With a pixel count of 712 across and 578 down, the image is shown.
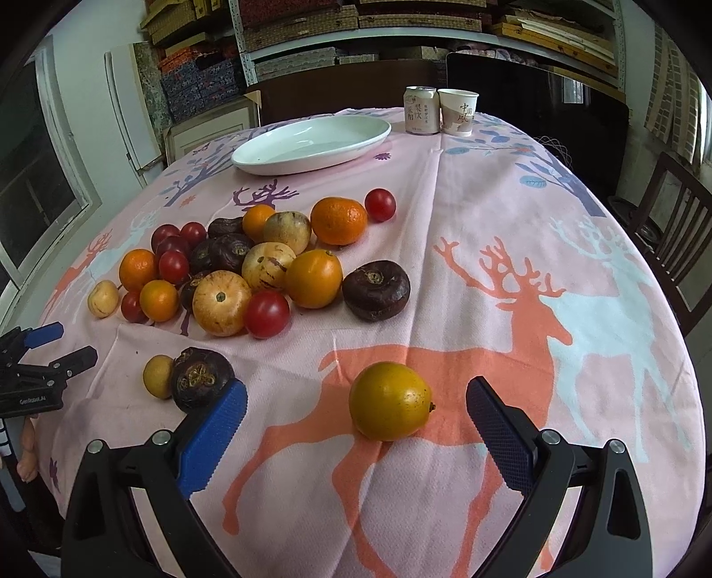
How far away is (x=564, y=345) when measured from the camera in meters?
0.139

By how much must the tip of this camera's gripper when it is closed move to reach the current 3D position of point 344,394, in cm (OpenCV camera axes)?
(-0.8, 1.2, 1.2)

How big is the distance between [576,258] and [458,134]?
33.3 cm

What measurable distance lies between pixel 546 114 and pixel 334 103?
950 mm

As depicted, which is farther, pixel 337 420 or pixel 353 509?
pixel 337 420

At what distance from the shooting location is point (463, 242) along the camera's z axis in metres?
0.206

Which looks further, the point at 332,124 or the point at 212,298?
the point at 332,124

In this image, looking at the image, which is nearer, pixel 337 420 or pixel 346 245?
pixel 337 420

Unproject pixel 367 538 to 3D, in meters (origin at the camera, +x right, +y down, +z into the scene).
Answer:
(0.004, 0.105, 0.089)

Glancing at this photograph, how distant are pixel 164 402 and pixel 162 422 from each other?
0.015 meters

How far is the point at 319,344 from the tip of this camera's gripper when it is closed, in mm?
43

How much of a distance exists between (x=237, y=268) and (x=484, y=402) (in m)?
0.185

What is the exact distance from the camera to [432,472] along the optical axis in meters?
0.107

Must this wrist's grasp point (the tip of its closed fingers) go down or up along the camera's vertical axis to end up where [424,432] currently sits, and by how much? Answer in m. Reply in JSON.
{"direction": "down", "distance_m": 0.027}

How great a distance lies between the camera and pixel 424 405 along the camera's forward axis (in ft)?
0.359

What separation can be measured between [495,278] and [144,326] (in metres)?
0.289

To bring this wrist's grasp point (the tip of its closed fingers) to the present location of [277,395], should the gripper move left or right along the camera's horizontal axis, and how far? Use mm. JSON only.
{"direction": "left", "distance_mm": 47}

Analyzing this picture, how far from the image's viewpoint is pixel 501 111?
81.9 cm

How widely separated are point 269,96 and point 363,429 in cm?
141.6

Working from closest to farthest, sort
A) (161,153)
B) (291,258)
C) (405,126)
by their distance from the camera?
(291,258)
(405,126)
(161,153)

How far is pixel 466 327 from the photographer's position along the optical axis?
158 millimetres

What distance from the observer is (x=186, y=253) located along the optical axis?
224 mm

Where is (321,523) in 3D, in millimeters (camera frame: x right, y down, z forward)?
(-17, 101, 95)

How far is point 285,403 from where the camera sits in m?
0.141

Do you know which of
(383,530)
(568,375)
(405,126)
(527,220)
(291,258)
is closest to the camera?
(383,530)

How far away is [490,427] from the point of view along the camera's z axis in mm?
85

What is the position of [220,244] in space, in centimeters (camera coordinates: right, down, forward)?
(-10.8, -4.6, 19.4)
